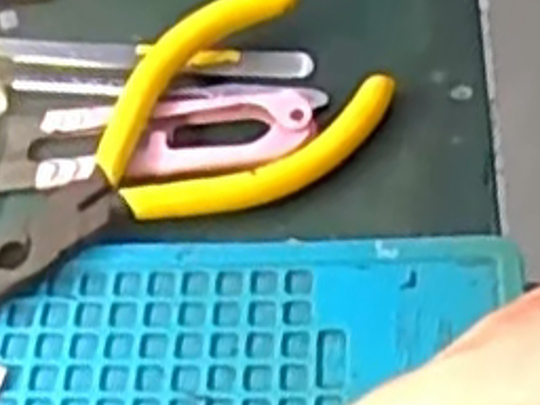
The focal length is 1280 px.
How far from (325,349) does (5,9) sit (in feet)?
0.462

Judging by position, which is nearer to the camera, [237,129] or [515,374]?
[515,374]

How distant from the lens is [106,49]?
0.335 meters

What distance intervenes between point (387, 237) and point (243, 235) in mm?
34

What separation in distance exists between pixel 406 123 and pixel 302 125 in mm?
29

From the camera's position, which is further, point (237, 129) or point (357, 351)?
point (237, 129)

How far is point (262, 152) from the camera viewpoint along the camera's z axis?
0.309 meters

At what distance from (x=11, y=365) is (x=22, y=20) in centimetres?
10.9

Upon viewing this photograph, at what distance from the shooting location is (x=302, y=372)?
281 millimetres

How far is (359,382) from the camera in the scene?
0.278 meters

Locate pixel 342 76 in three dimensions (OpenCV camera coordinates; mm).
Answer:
(19, -32, 330)

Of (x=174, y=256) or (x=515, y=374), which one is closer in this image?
(x=515, y=374)

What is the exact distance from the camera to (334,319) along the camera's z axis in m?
0.287

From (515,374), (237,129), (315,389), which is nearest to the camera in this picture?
(515,374)

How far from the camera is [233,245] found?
301mm

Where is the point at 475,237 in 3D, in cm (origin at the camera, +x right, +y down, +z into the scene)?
(4.7, 0.8, 29.2)

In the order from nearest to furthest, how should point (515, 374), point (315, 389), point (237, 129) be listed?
point (515, 374)
point (315, 389)
point (237, 129)

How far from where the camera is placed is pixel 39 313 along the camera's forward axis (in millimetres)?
297

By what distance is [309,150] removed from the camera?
0.308m

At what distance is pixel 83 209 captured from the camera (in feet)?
0.984

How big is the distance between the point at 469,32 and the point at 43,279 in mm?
126

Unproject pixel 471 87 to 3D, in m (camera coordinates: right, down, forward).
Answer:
(0.051, -0.029, 0.323)

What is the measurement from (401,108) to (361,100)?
0.015 metres
